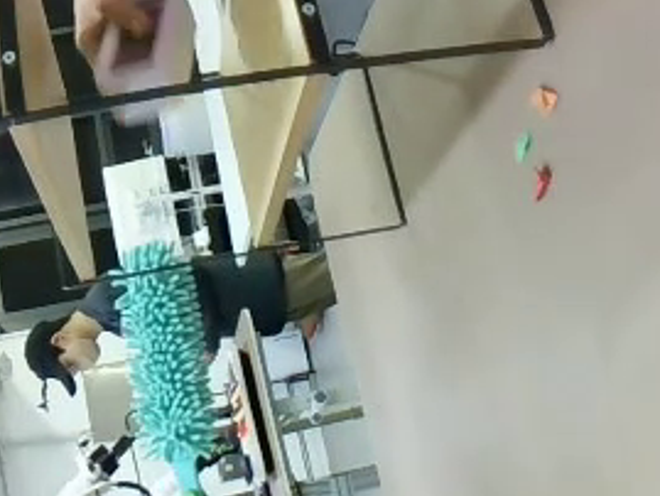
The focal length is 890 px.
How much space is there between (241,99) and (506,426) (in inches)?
14.62

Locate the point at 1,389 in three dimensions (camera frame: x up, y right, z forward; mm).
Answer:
(-865, -2077, 5245)

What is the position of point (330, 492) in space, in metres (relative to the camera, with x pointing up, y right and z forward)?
(-0.726, -0.003, 2.558)

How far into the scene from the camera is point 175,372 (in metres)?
1.055

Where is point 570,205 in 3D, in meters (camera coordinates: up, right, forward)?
(0.029, 0.158, 0.565)

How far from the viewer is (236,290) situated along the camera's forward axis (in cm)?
275.8

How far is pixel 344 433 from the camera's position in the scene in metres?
3.766

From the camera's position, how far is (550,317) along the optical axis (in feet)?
2.028

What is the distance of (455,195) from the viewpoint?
0.761m

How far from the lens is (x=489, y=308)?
2.401ft

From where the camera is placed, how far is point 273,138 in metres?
0.668

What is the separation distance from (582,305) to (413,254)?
1.172 ft

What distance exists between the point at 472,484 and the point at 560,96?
447mm

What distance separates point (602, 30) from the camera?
0.482 metres

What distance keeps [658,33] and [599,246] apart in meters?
0.152

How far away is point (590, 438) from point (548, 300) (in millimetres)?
103

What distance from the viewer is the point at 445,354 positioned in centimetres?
86.6
